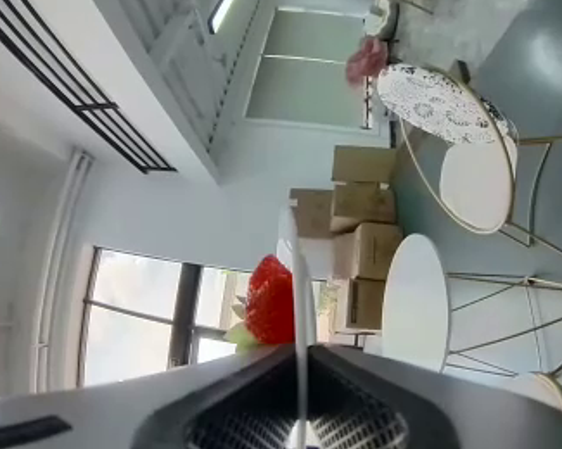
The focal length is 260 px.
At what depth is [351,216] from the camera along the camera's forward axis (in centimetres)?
266.8

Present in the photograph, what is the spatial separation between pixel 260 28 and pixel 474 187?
18.463 feet

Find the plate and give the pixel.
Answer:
(300, 284)

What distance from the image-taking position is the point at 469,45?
1.641 metres

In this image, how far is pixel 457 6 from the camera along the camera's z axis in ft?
5.790

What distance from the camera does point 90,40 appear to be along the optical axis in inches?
53.16

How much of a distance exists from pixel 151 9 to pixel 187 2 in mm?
561

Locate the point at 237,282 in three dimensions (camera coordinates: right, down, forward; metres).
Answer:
(-0.623, 0.829, 3.713)

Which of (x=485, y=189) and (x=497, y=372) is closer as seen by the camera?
(x=485, y=189)

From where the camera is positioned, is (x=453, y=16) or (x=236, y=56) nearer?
(x=453, y=16)

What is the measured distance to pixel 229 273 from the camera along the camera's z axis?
12.308 feet

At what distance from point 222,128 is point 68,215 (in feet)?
8.984

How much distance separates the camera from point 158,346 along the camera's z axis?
3.469 metres

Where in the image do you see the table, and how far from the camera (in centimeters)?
(415, 301), 70.4 centimeters

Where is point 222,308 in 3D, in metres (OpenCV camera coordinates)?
(-0.843, 1.191, 3.637)

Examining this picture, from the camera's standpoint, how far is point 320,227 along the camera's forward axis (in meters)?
3.183

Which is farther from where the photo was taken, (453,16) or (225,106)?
(225,106)

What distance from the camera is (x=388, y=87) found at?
2.242ft

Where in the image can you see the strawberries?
(268, 301)

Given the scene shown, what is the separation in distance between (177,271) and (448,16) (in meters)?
4.697
